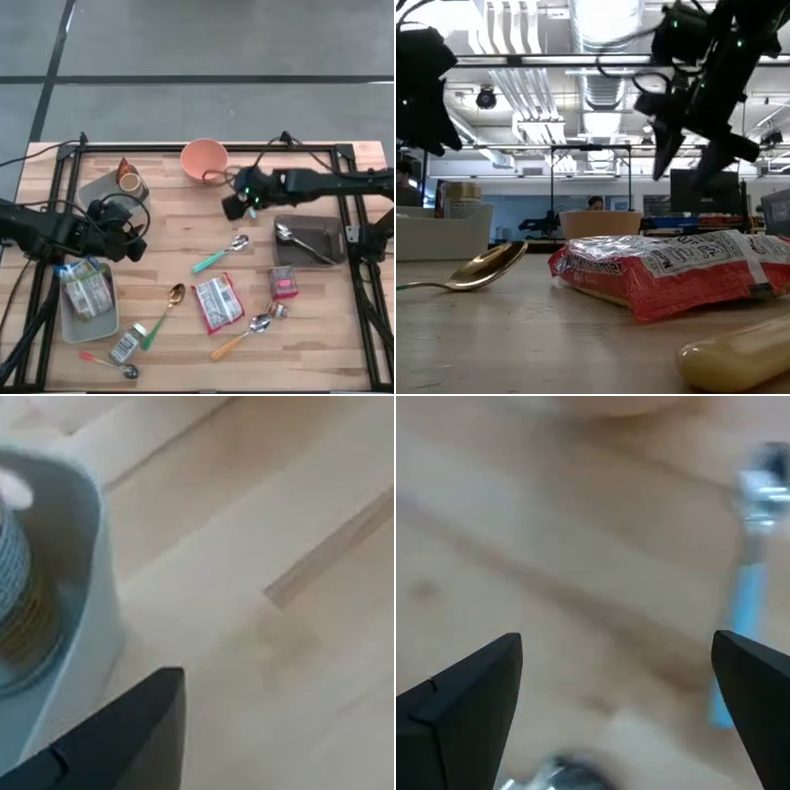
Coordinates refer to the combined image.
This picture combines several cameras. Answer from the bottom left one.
The distance separating the surface at (201, 479) and the surface at (294, 727) is roughly five inches.
Seen from the camera, of the surface at (219, 400) and the surface at (26, 680) the further one is the surface at (219, 400).
The picture puts the surface at (201, 479) at a depth of twelve inches.
